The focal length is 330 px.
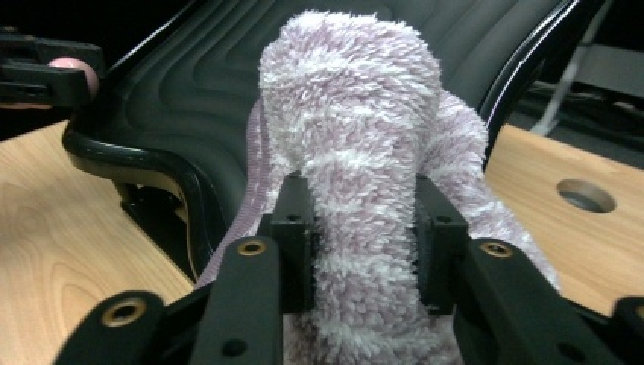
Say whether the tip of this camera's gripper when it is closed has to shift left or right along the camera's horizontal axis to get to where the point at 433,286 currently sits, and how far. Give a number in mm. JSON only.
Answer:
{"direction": "right", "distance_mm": 18}

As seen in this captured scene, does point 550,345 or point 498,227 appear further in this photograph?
point 498,227

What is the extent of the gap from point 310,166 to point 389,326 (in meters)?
0.046

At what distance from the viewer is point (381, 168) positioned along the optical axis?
87 mm

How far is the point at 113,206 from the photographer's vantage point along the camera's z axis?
1.057 ft

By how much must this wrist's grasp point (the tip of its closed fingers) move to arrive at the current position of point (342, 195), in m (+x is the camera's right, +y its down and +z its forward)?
(-0.003, -0.003, -0.025)

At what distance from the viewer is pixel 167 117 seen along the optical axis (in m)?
0.234

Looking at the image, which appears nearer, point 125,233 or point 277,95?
point 277,95

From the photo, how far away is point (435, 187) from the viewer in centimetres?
9.3

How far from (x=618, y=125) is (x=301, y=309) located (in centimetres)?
202.4

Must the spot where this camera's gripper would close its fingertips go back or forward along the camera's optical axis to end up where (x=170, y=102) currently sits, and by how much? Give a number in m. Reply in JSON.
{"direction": "forward", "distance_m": 0.132}

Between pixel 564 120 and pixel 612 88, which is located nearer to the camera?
pixel 612 88

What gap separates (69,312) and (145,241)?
72 mm

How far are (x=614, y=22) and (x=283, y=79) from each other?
1.664m

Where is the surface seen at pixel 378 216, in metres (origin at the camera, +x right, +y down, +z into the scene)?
(0.015, 0.009, 0.084)

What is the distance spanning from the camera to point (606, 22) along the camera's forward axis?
3.954 feet

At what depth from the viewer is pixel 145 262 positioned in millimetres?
272

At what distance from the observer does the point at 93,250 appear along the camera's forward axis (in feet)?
0.924

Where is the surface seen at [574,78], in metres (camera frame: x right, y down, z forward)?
(1.042, -0.426, 1.346)

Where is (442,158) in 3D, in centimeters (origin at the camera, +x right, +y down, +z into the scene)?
(4.6, -0.9, 12.4)

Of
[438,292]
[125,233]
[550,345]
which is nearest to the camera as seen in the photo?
[550,345]

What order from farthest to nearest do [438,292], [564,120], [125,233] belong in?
1. [564,120]
2. [125,233]
3. [438,292]

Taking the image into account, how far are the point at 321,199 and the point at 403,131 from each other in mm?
29

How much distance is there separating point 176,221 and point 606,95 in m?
2.098

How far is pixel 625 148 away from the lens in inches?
54.98

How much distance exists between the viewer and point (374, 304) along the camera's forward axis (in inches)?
3.16

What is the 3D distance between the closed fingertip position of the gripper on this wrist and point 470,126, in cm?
6.0
